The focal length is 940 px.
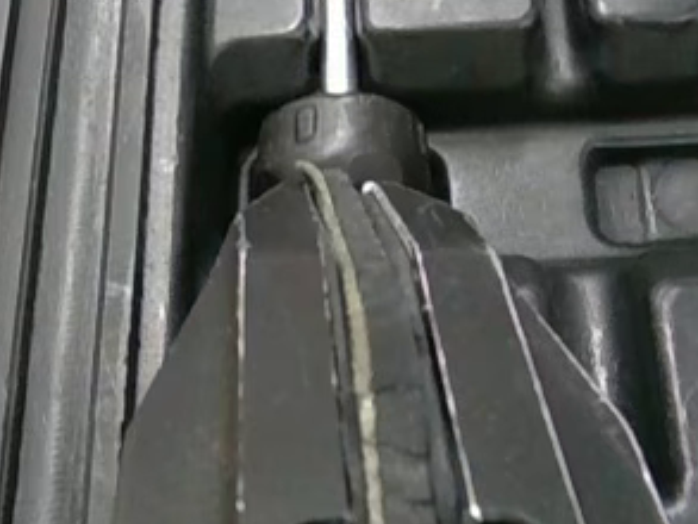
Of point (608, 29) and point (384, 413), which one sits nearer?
point (384, 413)

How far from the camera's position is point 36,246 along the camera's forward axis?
98 mm

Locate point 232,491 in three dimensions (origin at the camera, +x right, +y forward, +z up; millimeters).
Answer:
(-7, 59, -14)

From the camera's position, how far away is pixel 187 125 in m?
0.10

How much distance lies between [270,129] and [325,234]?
0.114 ft

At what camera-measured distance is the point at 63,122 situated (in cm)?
10.3

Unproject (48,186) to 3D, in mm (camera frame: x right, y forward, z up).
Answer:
(-33, 100, 8)

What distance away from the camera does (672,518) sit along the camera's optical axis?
0.09 metres

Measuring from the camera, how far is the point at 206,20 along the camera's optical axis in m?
0.11

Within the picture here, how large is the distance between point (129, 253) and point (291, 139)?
0.073 feet

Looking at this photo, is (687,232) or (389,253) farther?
(687,232)

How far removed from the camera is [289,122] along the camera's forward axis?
0.348 feet

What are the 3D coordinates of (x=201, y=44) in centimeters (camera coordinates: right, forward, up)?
(-1.7, 10.8, 2.6)

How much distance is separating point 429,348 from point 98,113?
0.179ft

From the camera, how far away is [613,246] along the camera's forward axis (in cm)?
11.2

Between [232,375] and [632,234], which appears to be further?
[632,234]

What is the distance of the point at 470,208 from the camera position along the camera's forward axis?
0.11m

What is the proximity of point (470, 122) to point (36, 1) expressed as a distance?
0.179 feet

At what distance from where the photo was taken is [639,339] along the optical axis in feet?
0.33

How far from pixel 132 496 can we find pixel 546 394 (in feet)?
0.09
